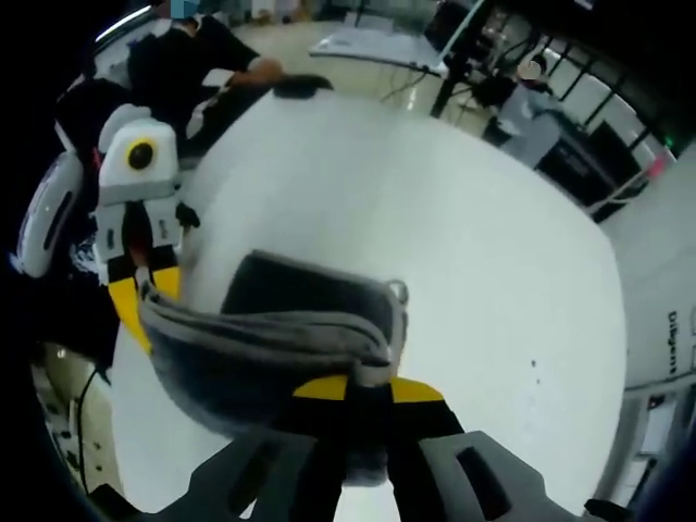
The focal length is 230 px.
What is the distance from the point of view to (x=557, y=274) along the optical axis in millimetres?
331

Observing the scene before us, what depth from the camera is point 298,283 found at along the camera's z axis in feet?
0.737

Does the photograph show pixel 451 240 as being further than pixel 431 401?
Yes

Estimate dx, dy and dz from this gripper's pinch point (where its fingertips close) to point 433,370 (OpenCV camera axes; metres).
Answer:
(0.070, 0.056, 0.106)

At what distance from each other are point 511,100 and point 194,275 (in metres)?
2.855

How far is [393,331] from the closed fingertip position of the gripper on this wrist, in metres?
0.095

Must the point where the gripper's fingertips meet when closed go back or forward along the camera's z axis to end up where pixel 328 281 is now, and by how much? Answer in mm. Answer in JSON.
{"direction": "forward", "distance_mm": 104}

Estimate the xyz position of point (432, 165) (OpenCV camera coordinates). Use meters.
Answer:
(0.121, -0.180, 0.352)

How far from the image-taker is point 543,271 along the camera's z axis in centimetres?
32.4

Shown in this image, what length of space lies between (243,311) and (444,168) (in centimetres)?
37.3

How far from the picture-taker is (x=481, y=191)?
35.5 cm

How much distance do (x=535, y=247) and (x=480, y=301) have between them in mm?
197

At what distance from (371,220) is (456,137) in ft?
1.048

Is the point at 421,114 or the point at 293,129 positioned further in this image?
the point at 421,114

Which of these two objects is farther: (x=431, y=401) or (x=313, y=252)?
(x=313, y=252)

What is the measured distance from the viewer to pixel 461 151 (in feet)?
1.281

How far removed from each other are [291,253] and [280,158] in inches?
6.46

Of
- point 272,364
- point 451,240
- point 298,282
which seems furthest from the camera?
point 451,240

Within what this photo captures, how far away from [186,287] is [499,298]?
16.02 inches

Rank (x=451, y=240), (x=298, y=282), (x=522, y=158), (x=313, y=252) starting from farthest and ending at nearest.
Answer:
(x=522, y=158) > (x=451, y=240) > (x=313, y=252) > (x=298, y=282)

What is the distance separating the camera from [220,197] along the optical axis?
0.262 m

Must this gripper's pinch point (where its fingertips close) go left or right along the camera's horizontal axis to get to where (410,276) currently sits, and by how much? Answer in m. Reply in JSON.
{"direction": "right", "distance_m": 0.047}

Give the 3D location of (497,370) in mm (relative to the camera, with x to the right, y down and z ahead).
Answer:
(179, 130, 246)

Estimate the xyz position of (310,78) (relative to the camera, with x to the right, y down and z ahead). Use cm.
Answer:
(-12.5, -47.4, 41.1)

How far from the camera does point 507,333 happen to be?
10.51 inches

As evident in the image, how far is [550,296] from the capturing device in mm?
308

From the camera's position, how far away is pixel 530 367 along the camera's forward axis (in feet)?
0.835
